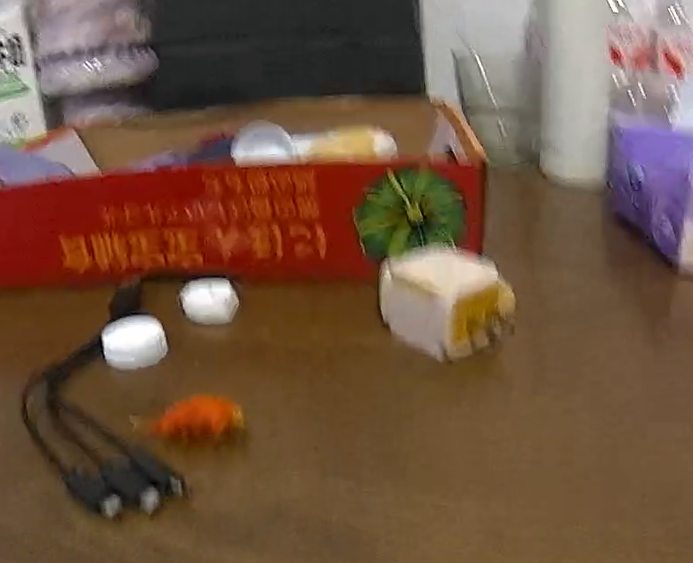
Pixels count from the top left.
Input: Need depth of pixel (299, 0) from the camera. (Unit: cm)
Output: 57 centimeters from the camera.
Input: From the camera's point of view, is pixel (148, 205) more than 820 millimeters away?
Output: No.
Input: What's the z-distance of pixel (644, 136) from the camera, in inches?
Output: Roughly 18 inches from the viewpoint.
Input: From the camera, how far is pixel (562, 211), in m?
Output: 0.50 meters, roughly.
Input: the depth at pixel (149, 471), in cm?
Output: Its depth is about 21 centimeters.
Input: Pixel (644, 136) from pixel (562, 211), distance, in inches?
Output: I'd say 4 inches.
